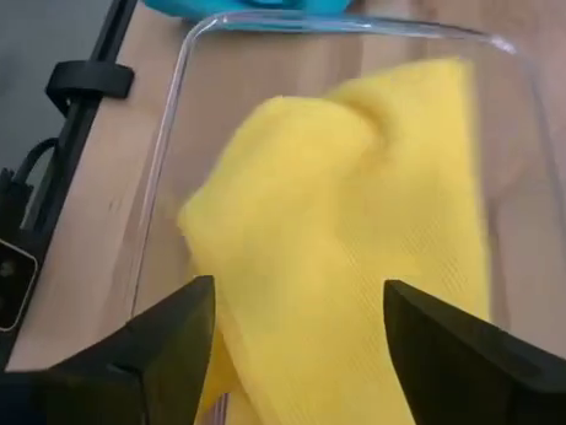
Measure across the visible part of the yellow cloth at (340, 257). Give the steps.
Real span ≈ 11.6 cm
Endpoints: (197, 270), (485, 244)
Span in pixels = sqrt((485 - 197)^2 + (270 - 244)^2) = 289 px
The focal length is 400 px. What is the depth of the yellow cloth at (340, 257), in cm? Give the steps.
Distance from the camera = focal length * real span / span in pixels = 400 * 11.6 / 289 = 16.1 cm
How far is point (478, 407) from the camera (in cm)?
6.6
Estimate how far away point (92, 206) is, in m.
0.251
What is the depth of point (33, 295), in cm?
23.0
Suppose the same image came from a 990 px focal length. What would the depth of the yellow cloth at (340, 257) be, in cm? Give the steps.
Distance from the camera = focal length * real span / span in pixels = 990 * 11.6 / 289 = 39.7 cm
